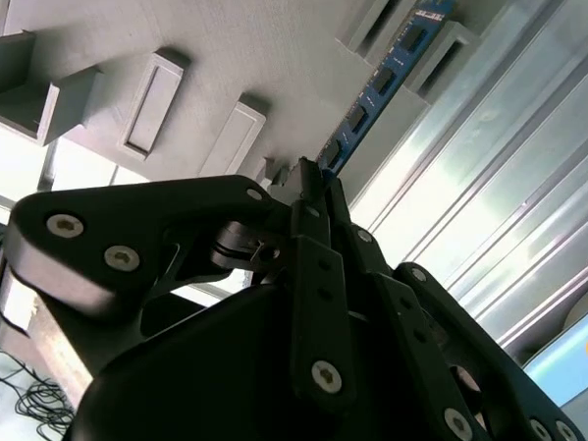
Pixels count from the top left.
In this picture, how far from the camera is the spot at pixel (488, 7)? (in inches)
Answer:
About 7.4in from the camera.
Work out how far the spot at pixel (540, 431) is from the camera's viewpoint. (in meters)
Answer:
0.082m.
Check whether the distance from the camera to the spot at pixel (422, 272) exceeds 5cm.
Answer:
Yes
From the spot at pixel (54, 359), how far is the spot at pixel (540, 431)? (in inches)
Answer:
approx 3.8in
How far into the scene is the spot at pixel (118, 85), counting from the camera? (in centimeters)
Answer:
Somewhere near 20.3cm.
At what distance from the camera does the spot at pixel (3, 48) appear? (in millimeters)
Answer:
173mm from the camera.
